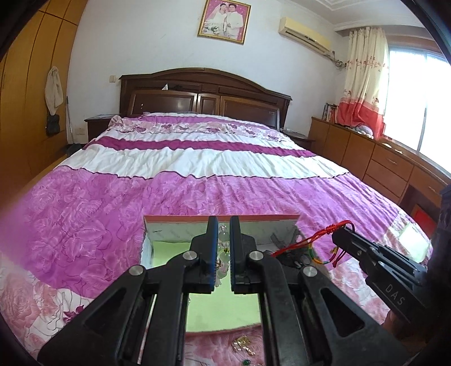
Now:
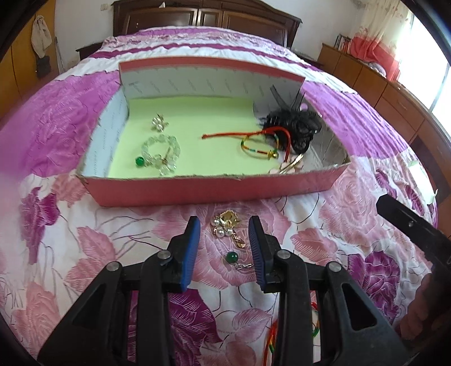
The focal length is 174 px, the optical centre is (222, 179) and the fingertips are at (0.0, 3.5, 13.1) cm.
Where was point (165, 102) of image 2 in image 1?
[183, 245]
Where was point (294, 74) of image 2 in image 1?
[291, 214]
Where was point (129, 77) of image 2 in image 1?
[154, 227]
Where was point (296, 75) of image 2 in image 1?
[292, 215]
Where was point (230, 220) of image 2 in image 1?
[244, 341]
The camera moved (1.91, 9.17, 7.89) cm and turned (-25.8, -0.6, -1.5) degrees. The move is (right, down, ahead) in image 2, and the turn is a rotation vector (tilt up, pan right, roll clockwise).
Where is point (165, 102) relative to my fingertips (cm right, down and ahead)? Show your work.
In image 1: (183, 245)
Lens distortion: too large to triangulate
Estimated depth ~ 22.2 cm
Right of the camera ~ -8.3 cm
Down from the camera ~ -11.2 cm
From the fingertips = (right, down, depth) - fingertips = (-8.3, -11.2, 22.2) - (0.0, 3.5, 13.1) = (-8.3, -14.7, 9.1) cm
Would the fingertips close on that exact spot? no
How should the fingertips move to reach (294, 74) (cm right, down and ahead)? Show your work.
In image 1: (291, 214)
Lens distortion: too large to triangulate
Estimated depth ~ 20.6 cm
Right of the camera ~ 10.7 cm
Down from the camera ~ -15.7 cm
From the fingertips = (right, down, depth) - fingertips = (10.7, -15.7, 20.6) - (0.0, 3.5, 13.1) = (10.7, -19.2, 7.5) cm
Would the fingertips close on that exact spot? no
